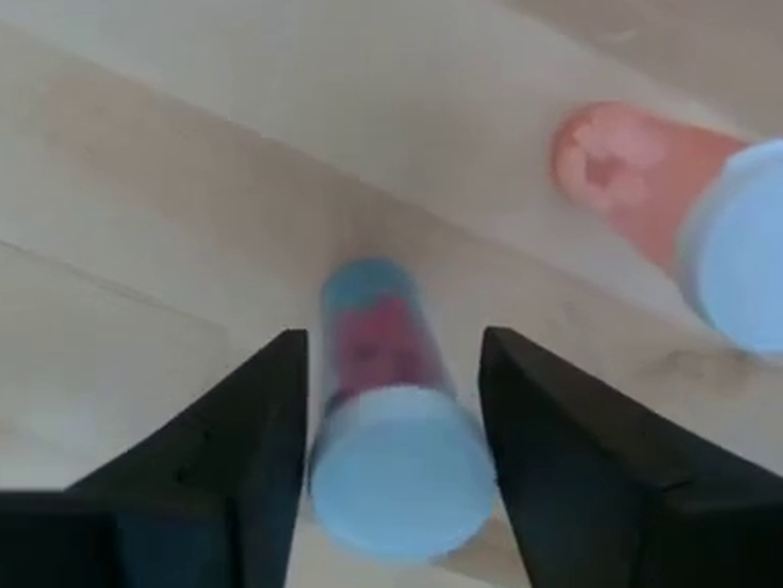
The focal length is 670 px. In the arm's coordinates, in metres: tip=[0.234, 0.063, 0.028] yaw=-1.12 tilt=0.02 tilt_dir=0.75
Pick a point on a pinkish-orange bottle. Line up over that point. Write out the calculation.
Pinkish-orange bottle: at (738, 223)
Spot straight below the gripper: (400, 354)
Offset right in the image ≈ 0.039 m
Offset up in the image ≈ 0.029 m
Image right, in the arm's axes = (cos(yaw), sin(yaw)) = (cos(-1.12), sin(-1.12)) = (0.436, -0.900)
Image up, in the arm's axes = (-sin(yaw), cos(yaw)) = (0.900, 0.436)
Move = offset right × image right + offset up × image up = 0.039 × (0.436, -0.900) + 0.029 × (0.900, 0.436) = (0.043, -0.022) m
Target = tip + move = (0.234, 0.063) + (0.043, -0.022) = (0.277, 0.041) m
Distance to move = √(0.043² + (-0.022)²) = 0.048 m
Lined up already (within 0.02 m)? 0.048 ≥ 0.02, so no
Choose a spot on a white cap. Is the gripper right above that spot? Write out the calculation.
White cap: at (338, 467)
Spot straight below the gripper: (400, 354)
Offset right in the image ≈ -0.010 m
Offset up in the image ≈ -0.001 m
Image right, in the arm's axes = (cos(yaw), sin(yaw)) = (cos(-1.12), sin(-1.12)) = (0.436, -0.900)
Image up, in the arm's axes = (-sin(yaw), cos(yaw)) = (0.900, 0.436)
Move = offset right × image right + offset up × image up = -0.010 × (0.436, -0.900) + (-0.001) × (0.900, 0.436) = (-0.005, 0.009) m
Target = tip + move = (0.234, 0.063) + (-0.005, 0.009) = (0.229, 0.072) m
Distance to move = √((-0.005)² + 0.009²) = 0.010 m
Lined up (within 0.02 m)? 0.010 < 0.02, so yes
